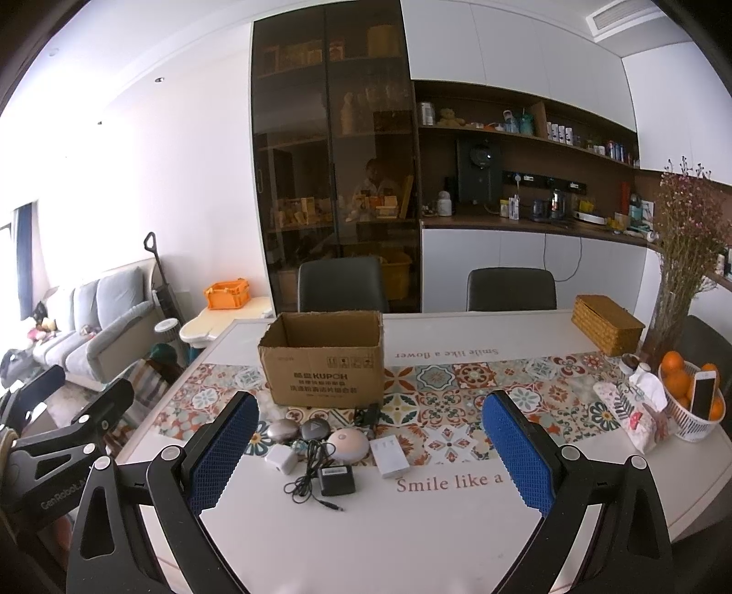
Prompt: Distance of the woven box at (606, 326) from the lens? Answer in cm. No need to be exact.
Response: Close to 60 centimetres.

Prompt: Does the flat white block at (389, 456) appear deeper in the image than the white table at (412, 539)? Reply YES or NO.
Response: YES

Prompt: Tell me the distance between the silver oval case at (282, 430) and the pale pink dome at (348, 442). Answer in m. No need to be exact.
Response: approx 0.13 metres

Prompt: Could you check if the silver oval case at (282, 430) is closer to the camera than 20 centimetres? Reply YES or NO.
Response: NO

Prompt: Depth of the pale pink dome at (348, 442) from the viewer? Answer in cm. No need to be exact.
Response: Maybe 43 centimetres.

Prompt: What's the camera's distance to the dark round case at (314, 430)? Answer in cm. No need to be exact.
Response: Estimated at 47 centimetres.

